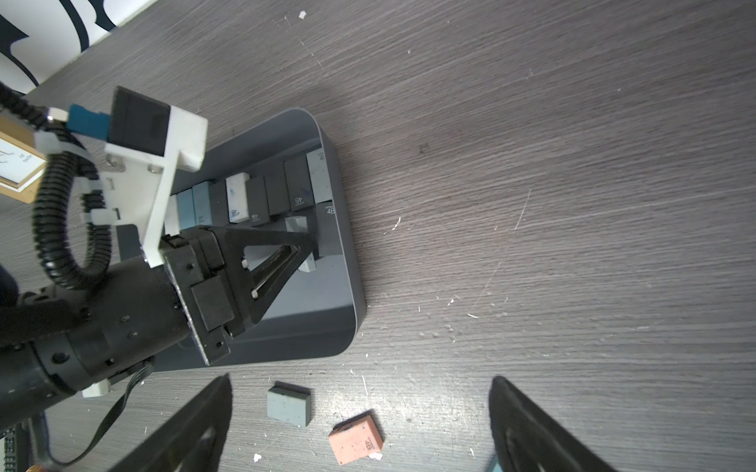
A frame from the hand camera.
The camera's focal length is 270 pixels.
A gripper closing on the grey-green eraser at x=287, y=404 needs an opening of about 29 mm.
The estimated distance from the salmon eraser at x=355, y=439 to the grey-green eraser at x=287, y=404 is 74 mm.
